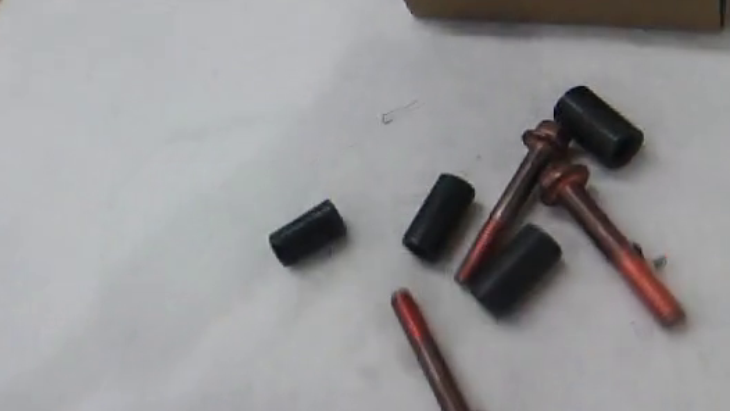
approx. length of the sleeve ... 4 centimetres
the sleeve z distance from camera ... 32 centimetres
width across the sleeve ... 2 centimetres
